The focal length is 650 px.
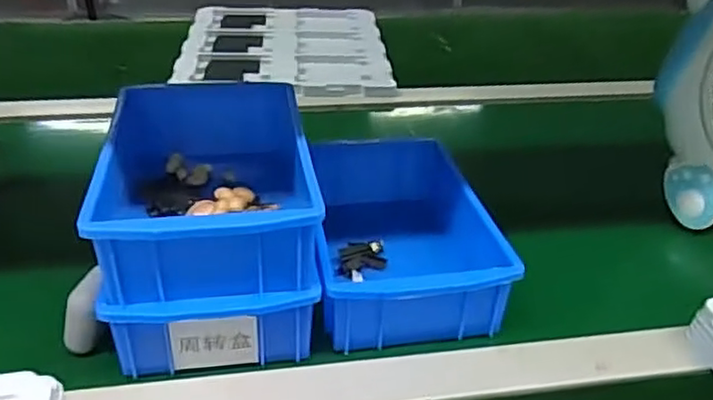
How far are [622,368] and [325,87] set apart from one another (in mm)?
504

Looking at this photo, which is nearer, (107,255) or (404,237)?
(107,255)

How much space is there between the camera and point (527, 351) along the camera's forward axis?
0.454 meters

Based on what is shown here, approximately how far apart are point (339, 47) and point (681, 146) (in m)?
0.497

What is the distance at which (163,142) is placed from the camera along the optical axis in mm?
518

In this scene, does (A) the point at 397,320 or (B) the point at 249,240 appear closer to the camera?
(B) the point at 249,240

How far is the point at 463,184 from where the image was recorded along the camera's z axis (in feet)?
1.700

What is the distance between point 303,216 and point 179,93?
20.6 cm

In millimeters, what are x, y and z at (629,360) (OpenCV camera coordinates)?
(188, 111, 448)

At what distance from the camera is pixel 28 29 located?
960 millimetres

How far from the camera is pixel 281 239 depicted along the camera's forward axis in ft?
1.224

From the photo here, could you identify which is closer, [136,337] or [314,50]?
[136,337]

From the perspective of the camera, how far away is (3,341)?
0.584 metres

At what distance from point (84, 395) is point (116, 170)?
14.3 cm

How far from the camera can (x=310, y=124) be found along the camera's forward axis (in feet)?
2.402

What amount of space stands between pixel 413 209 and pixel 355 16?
1.862ft

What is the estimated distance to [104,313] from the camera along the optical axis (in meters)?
0.381

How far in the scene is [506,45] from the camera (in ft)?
3.091

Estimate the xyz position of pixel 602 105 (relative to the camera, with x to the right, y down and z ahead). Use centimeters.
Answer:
(25.4, -9.7, 66.9)

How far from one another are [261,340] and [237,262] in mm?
68

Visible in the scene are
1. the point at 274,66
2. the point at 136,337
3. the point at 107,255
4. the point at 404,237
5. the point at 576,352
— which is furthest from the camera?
the point at 274,66

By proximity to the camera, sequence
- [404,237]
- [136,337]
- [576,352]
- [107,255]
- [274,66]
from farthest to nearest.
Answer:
[274,66] → [404,237] → [576,352] → [136,337] → [107,255]

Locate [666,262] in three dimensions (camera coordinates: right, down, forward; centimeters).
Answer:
(29.8, 6.1, 62.4)
